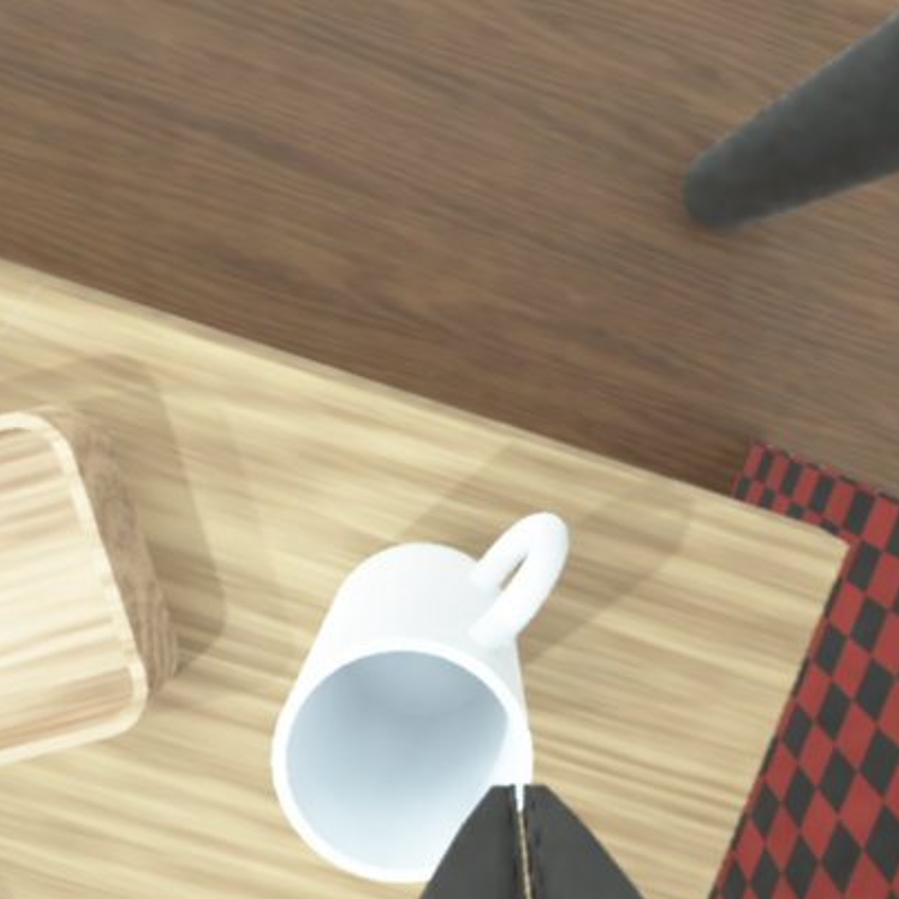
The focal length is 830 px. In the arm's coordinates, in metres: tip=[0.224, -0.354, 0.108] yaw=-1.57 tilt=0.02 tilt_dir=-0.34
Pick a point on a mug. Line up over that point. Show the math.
Mug: at (415, 713)
Where the gripper would land: (501, 640)
Offset right in the picture: about -0.027 m
Offset up in the picture: about -0.058 m
Picture right, in the arm's axes = (cos(yaw), sin(yaw)) = (cos(-1.57), sin(-1.57)) = (0.001, -1.000)
Picture up, in the arm's axes = (-sin(yaw), cos(yaw)) = (1.000, 0.001)
Move = offset right * picture right + offset up * picture up = -0.027 * (0.001, -1.000) + (-0.058) * (1.000, 0.001) = (-0.058, 0.027) m
New position = tip + move = (0.224, -0.354) + (-0.058, 0.027) = (0.166, -0.327) m
Length of the move = sqrt((-0.058)^2 + 0.027^2) = 0.064 m
Lined up before the move (within 0.02 m)? 0.064 >= 0.02, so no
